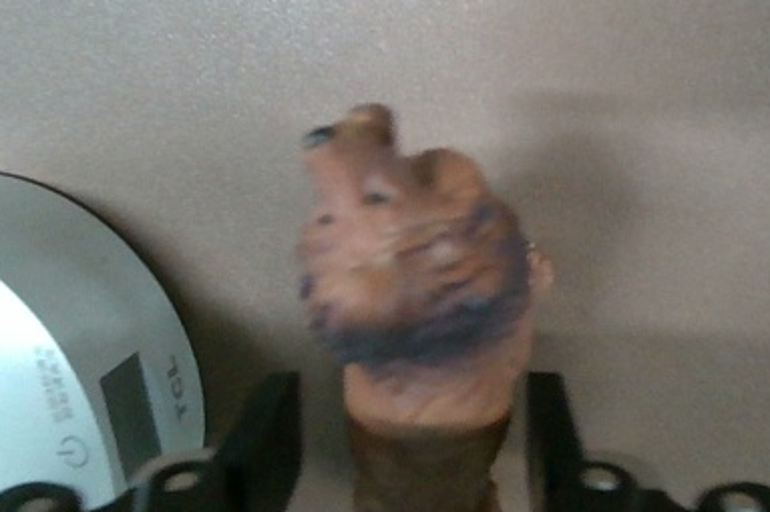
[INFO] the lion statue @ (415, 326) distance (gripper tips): 7.3 centimeters
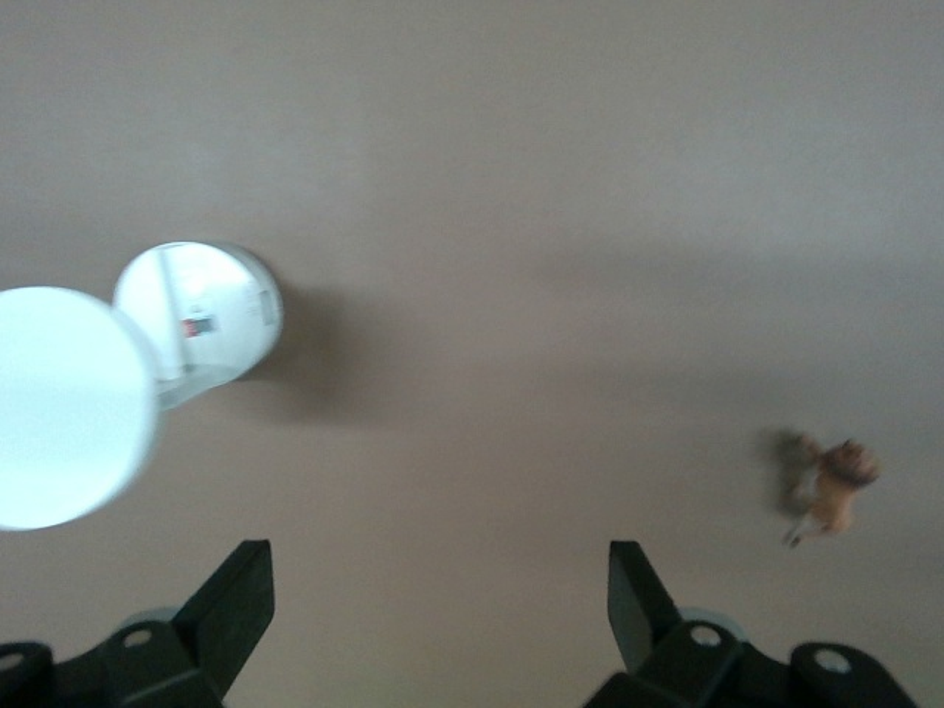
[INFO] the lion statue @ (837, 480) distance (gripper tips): 44.7 centimeters
